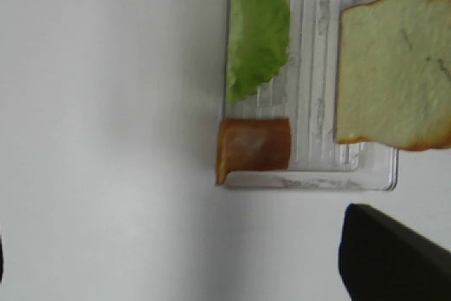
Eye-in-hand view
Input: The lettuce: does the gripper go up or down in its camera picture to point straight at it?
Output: up
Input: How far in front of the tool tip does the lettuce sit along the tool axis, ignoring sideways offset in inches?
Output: 10.4 inches
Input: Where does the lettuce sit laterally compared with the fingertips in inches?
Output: right 3.1 inches
